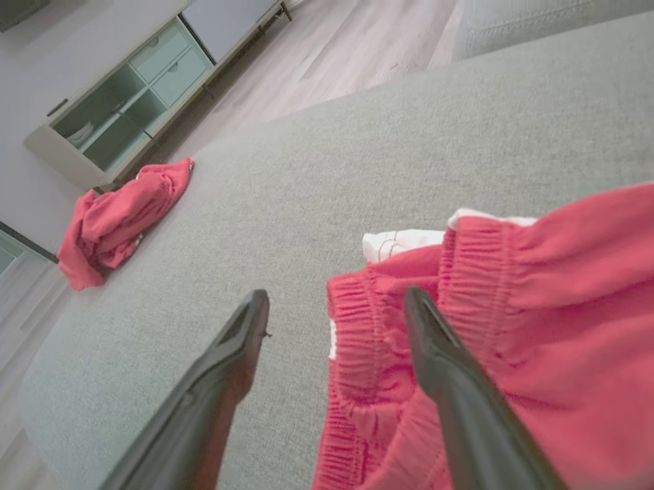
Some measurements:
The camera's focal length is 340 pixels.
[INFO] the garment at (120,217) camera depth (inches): 15.3
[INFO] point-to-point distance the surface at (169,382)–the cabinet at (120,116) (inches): 81.8
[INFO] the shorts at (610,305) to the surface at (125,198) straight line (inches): 17.9
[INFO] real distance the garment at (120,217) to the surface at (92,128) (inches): 70.3
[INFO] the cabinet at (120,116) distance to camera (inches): 73.5
